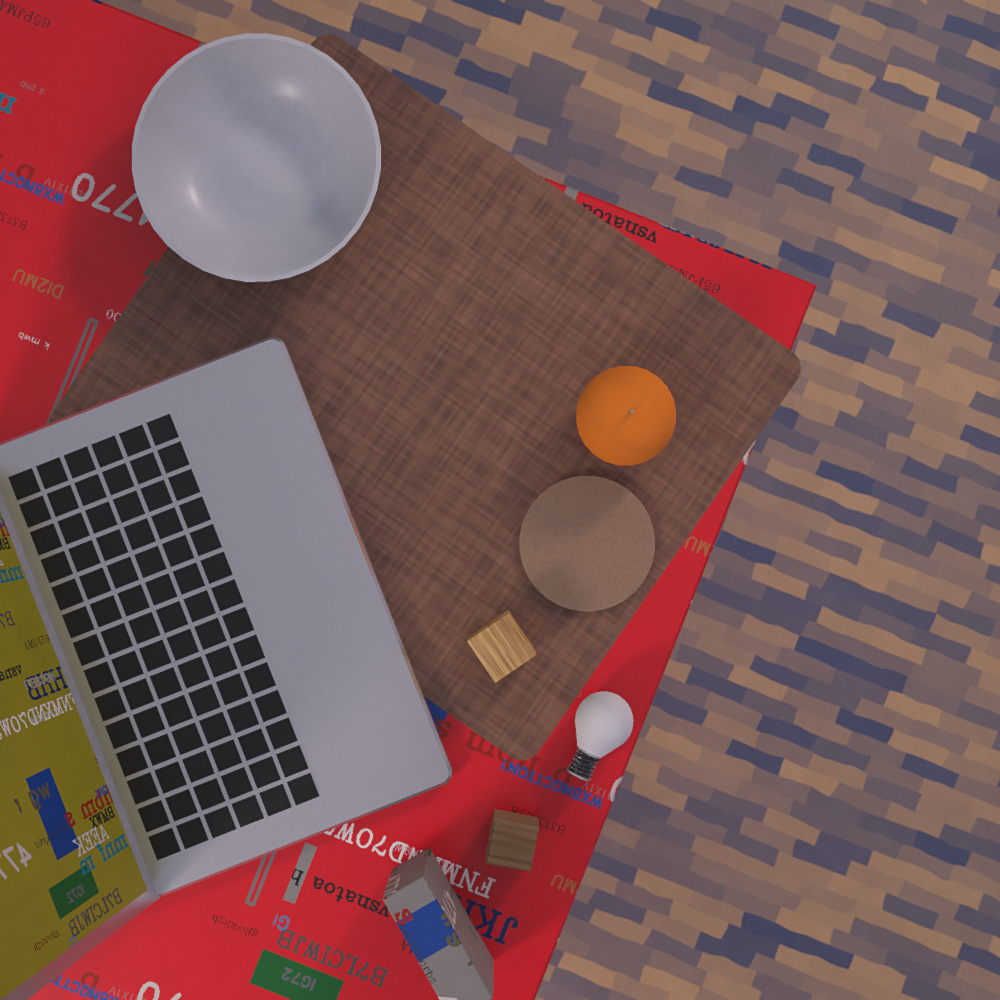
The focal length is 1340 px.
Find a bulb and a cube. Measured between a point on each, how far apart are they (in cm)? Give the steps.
Bulb: at (599, 730), depth: about 83.2 cm
Cube: at (501, 646), depth: about 83.7 cm
Offset across the image: about 8.0 cm
Depth offset = 83.7 - 83.2 = 0.5 cm
Straight-line distance = sqrt(offset across the image^2 + depth offset^2) = sqrt(8.0^2 + 0.5^2) = 8.0 cm
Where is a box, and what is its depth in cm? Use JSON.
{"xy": [439, 930], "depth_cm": 79.5}
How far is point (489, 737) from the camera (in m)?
0.867
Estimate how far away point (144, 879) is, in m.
0.847
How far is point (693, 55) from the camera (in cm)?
173.9
